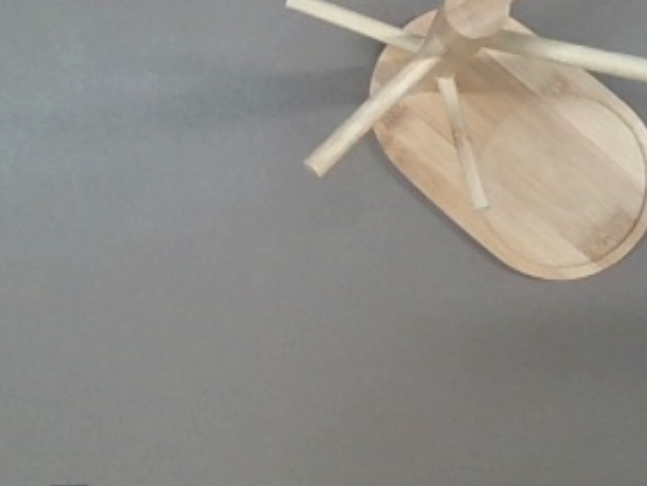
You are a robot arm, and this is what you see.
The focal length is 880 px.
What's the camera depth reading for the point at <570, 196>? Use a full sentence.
In this image, the depth of the point at <570, 196> is roughly 59.5 centimeters.
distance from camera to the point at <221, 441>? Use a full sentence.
The distance from the camera to the point at <221, 441> is 63.7 centimeters.
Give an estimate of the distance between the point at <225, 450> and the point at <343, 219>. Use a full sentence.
The straight-line distance between the point at <225, 450> and the point at <343, 219> is 18.5 centimeters.
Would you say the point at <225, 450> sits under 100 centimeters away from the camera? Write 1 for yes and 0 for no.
1
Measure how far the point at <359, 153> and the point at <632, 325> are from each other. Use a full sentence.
From the point at <359, 153> to the point at <632, 325> it is 22.9 centimeters.
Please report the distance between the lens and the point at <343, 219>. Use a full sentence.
The point at <343, 219> lies at roughly 61.6 centimeters from the camera.
